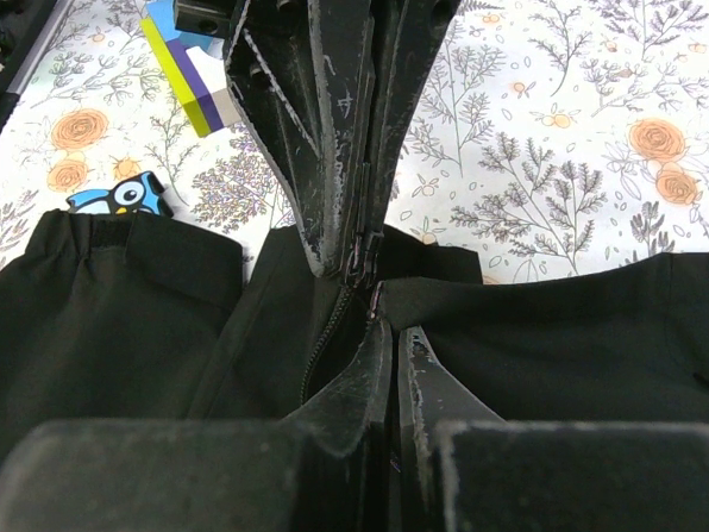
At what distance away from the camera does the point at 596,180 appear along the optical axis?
0.33m

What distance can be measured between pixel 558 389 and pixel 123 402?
20.7 cm

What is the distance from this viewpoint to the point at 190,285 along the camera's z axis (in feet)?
0.92

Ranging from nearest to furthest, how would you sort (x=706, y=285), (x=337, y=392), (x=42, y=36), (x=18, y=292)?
(x=337, y=392)
(x=706, y=285)
(x=18, y=292)
(x=42, y=36)

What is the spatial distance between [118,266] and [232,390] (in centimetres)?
9.0

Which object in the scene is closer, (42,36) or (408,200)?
(408,200)

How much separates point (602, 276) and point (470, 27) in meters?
0.25

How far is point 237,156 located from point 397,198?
114mm

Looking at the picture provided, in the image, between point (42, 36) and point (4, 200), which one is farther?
point (42, 36)

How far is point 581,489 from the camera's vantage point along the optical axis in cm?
3.0

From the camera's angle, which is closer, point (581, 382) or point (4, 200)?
point (581, 382)

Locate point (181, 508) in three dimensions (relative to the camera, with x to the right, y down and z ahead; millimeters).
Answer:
(-10, 15, 31)

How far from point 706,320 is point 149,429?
0.28 metres

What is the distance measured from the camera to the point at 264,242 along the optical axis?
0.31m

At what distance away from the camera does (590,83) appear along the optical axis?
36.6 centimetres

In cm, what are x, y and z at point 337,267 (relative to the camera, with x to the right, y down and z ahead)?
(-0.5, 0.0, 16.3)

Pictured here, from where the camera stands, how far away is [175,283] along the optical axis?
27.9 centimetres

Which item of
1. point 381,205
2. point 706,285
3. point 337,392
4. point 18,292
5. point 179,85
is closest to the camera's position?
point 337,392

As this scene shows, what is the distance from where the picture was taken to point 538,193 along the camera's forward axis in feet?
1.06

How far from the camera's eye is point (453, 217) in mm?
320

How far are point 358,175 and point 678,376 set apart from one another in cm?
19.4

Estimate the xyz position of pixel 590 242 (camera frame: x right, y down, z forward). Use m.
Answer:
(0.145, -0.015, 0.305)

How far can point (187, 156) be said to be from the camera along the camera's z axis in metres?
0.36
